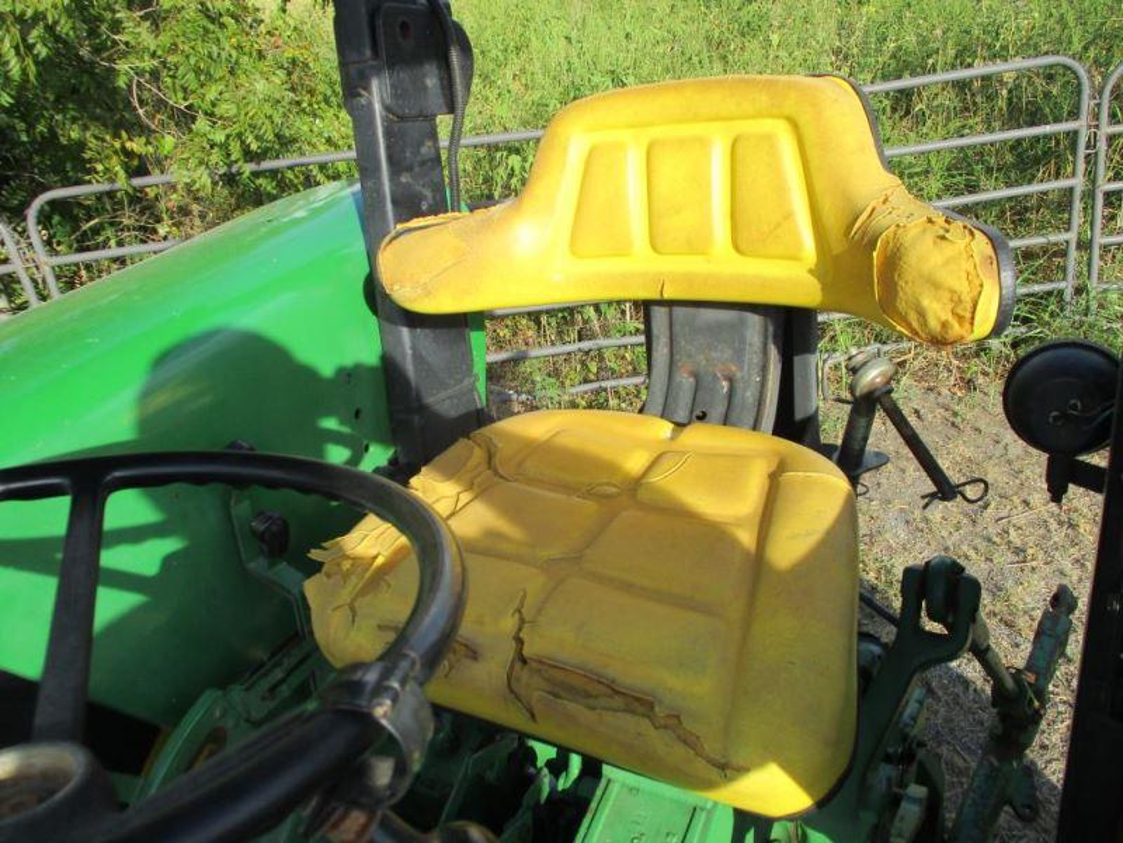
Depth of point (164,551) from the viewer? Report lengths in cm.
102
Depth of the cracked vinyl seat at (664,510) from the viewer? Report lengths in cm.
109
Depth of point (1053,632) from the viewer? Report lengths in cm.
109
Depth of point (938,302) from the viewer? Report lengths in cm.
101
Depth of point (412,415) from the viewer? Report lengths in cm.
126
